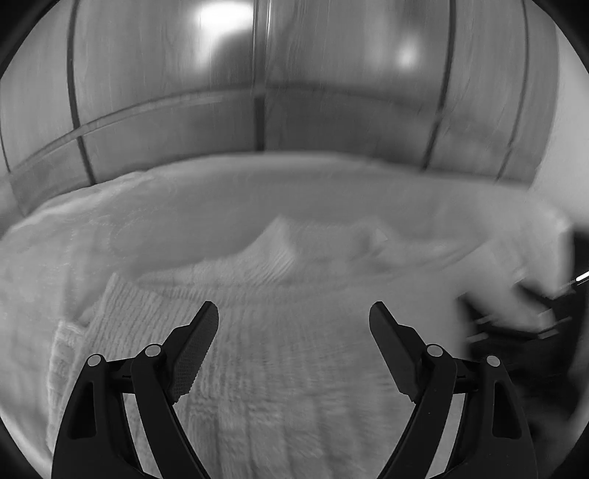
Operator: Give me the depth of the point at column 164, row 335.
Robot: 5.5 inches.
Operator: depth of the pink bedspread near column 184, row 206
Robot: 10.4 inches.
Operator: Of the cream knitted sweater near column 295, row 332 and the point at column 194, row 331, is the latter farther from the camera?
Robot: No.
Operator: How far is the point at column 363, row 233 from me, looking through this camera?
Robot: 8.7 inches.
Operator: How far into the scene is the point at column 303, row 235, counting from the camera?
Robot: 8.4 inches.
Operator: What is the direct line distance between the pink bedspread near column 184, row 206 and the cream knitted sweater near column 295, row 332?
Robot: 8.4 inches.
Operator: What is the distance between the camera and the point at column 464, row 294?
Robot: 6.7 inches.
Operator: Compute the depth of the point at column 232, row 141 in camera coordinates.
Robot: 16.0 inches.
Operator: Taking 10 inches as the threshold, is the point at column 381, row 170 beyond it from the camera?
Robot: Yes.
